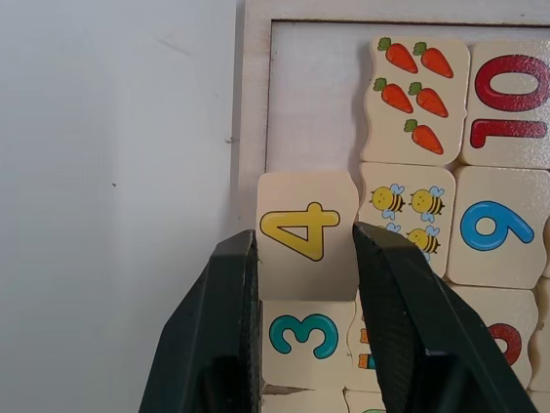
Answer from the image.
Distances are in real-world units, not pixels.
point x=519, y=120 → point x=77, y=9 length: 5.4 inches
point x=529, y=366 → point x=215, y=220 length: 4.2 inches
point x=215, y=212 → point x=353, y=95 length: 2.2 inches
